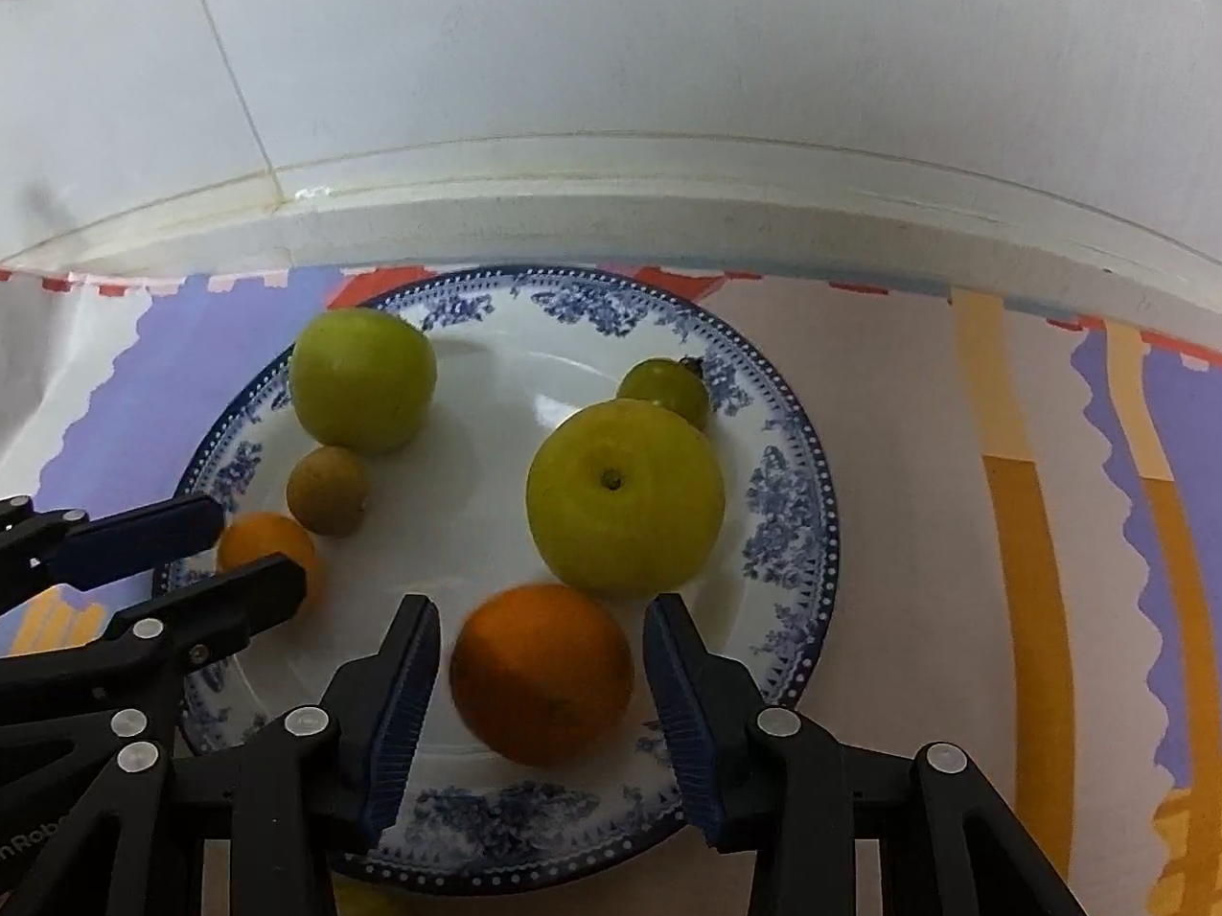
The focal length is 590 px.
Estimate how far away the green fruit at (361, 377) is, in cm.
18.5
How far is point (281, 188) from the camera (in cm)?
25.7
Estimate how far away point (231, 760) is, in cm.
6.9
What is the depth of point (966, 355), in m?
0.182
